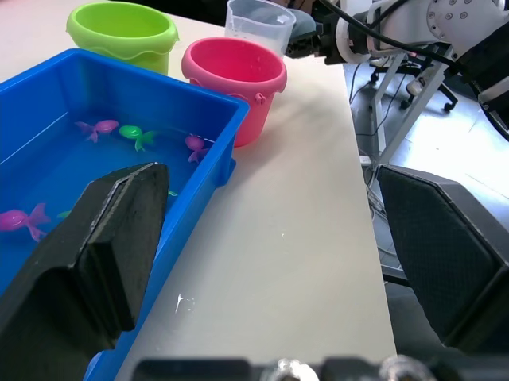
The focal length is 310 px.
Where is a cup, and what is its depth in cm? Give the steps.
Location: (237, 67)
Endpoints: (211, 37), (267, 114)
Size in the image = √((267 - 211)² + (114 - 37)²) = 95 px
Physical size ≈ 11.7 cm
Depth = focal length · physical size / size in the image = 310 · 11.7 / 95 = 38.2 cm
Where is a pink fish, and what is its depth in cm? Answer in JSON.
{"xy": [13, 220], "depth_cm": 24.7}
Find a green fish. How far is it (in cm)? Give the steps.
Location: (133, 132)
Endpoints: (120, 133), (152, 143)
Size in the image = √((152 - 120)² + (143 - 133)²) = 34 px
Physical size ≈ 3.8 cm
Depth = focal length · physical size / size in the image = 310 · 3.8 / 34 = 34.6 cm
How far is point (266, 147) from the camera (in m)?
0.421
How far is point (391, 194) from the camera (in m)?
0.091
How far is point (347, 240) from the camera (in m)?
0.338
